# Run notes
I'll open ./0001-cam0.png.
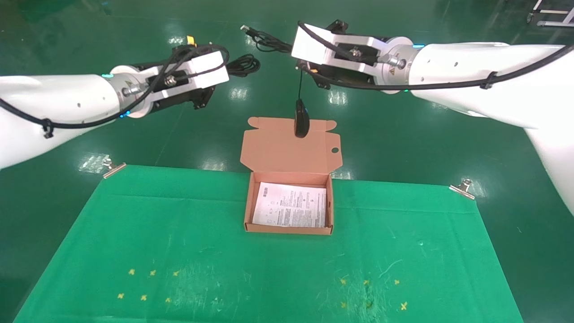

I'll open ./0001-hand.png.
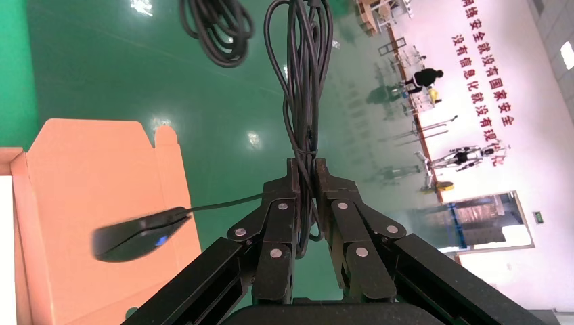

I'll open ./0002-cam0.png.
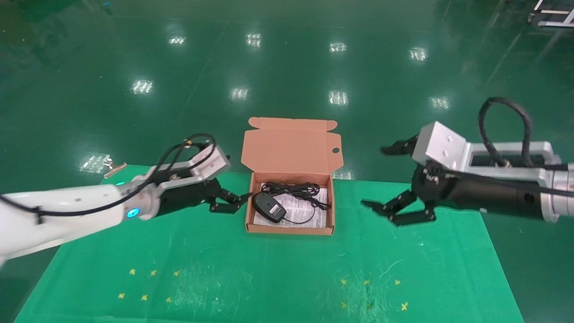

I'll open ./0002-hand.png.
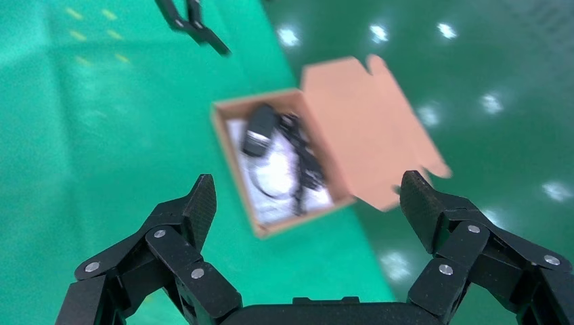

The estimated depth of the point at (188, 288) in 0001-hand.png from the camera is 7.7 cm.
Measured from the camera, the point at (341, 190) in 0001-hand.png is 12.7 cm away.
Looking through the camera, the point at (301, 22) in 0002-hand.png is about 75.0 cm away.
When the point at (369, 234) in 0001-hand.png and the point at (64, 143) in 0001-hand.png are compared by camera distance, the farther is the point at (64, 143) in 0001-hand.png.
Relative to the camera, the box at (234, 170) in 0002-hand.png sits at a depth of 51.8 cm.
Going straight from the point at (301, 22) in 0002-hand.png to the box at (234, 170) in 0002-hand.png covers 45.6 cm.
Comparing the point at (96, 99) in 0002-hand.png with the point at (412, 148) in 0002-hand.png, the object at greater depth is the point at (412, 148) in 0002-hand.png.
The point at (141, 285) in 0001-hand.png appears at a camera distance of 45.0 cm.
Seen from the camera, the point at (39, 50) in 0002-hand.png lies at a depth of 50.3 cm.
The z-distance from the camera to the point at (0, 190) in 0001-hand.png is 37.7 cm.
